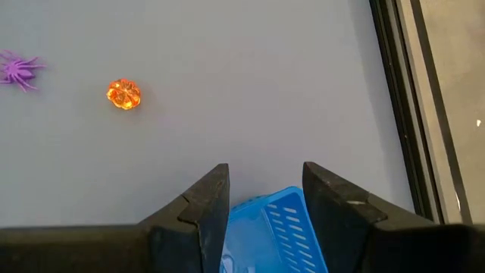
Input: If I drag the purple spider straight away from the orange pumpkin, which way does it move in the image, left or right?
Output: Left.
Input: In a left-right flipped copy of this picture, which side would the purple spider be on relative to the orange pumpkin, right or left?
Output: Right.
